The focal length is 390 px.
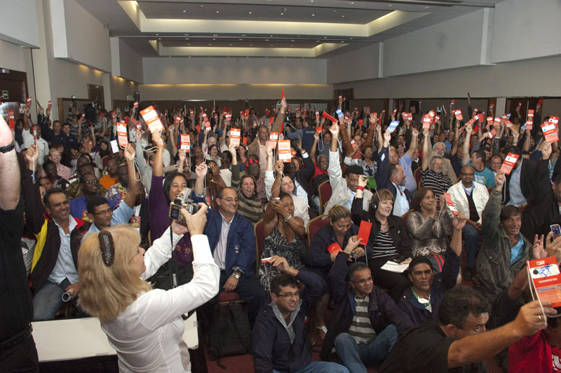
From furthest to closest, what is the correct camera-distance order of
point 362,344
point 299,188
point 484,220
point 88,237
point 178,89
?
point 178,89 → point 299,188 → point 484,220 → point 362,344 → point 88,237

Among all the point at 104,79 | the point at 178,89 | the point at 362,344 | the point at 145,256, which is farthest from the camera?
the point at 178,89

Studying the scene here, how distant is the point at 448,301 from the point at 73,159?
652 cm

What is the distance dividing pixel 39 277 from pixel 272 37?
13.4 metres

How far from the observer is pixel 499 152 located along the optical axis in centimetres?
585

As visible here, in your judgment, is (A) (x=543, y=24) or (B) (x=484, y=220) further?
(A) (x=543, y=24)

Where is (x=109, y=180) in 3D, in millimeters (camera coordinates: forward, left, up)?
(5082, 2197, 77)

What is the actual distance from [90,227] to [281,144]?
1988 millimetres

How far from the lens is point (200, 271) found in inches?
61.7

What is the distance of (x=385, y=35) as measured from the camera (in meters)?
14.4

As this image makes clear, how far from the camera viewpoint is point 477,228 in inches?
174

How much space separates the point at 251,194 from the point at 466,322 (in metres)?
2.77

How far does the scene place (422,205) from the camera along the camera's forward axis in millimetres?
3807

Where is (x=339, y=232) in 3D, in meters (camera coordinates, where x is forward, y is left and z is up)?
(3.39, -0.50, -0.39)

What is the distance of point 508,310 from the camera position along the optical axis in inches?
93.0

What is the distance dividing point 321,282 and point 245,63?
18993mm

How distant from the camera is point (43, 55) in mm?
8359

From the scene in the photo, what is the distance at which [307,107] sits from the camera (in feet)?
69.7

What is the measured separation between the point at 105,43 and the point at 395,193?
35.6 ft

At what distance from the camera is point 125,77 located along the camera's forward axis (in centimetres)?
1528

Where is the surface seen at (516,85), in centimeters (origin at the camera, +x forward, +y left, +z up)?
(1048, -626, 267)

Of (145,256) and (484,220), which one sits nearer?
(145,256)

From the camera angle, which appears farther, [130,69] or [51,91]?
[130,69]
